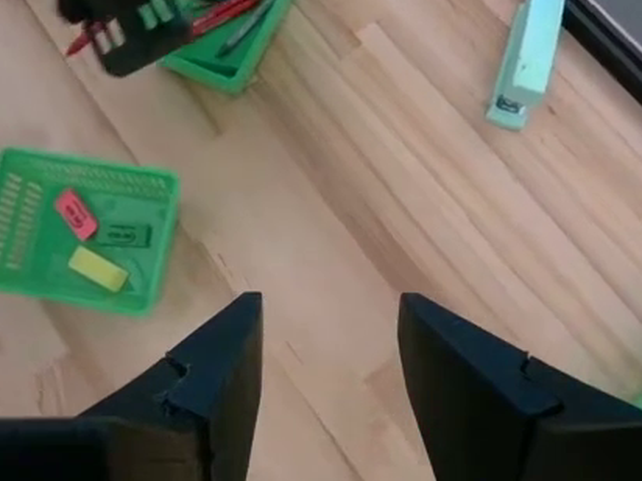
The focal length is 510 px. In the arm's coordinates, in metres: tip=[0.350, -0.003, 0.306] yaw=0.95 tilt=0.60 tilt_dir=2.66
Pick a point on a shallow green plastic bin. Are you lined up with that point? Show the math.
Shallow green plastic bin: at (24, 245)
Going straight down, the gripper lands at: (336, 339)
Offset right in the image ≈ -0.269 m
Offset up in the image ≈ 0.078 m
Image right, in the arm's axes = (cos(yaw), sin(yaw)) = (cos(0.95), sin(0.95)) = (0.582, 0.813)
Image up, in the arm's axes = (-sin(yaw), cos(yaw)) = (-0.813, 0.582)
Move = offset right × image right + offset up × image up = -0.269 × (0.582, 0.813) + 0.078 × (-0.813, 0.582) = (-0.220, -0.173) m
New position = tip + move = (0.350, -0.003) + (-0.220, -0.173) = (0.130, -0.176) m
Length of the move = √((-0.220)² + (-0.173)²) = 0.280 m
Lined up (within 0.02 m)? 0.280 ≥ 0.02, so no
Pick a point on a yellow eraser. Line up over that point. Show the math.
Yellow eraser: at (86, 262)
Going straight down, the gripper lands at: (336, 339)
Offset right in the image ≈ -0.212 m
Offset up in the image ≈ 0.062 m
Image right, in the arm's axes = (cos(yaw), sin(yaw)) = (cos(0.95), sin(0.95)) = (0.582, 0.813)
Image up, in the arm's axes = (-sin(yaw), cos(yaw)) = (-0.813, 0.582)
Move = offset right × image right + offset up × image up = -0.212 × (0.582, 0.813) + 0.062 × (-0.813, 0.582) = (-0.174, -0.136) m
New position = tip + move = (0.350, -0.003) + (-0.174, -0.136) = (0.176, -0.139) m
Length of the move = √((-0.174)² + (-0.136)²) = 0.221 m
Lined up to begin with (within 0.02 m)? 0.221 ≥ 0.02, so no
